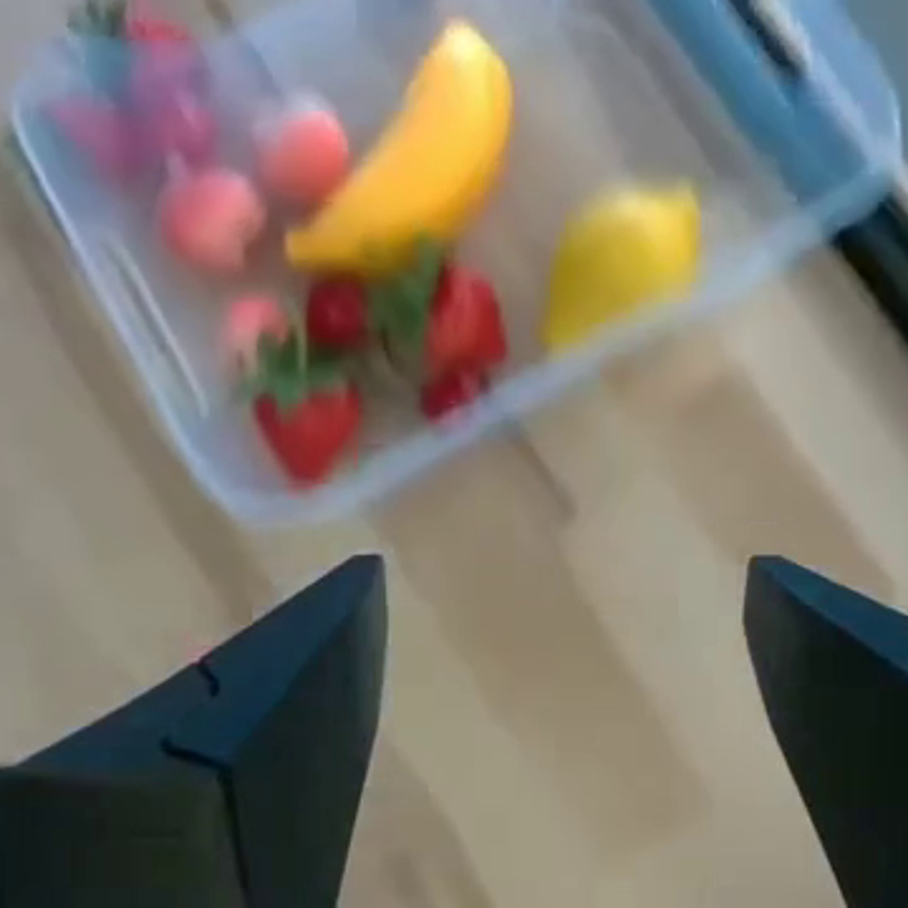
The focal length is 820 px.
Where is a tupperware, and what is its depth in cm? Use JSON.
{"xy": [720, 92], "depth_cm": 28.4}
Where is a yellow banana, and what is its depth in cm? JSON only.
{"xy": [409, 192], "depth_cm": 24.8}
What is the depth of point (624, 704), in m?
0.259
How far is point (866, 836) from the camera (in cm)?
8.0
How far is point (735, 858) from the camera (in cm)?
25.2
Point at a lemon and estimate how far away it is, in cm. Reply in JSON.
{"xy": [629, 243], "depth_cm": 23.9}
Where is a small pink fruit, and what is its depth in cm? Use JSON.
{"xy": [208, 210], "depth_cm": 24.8}
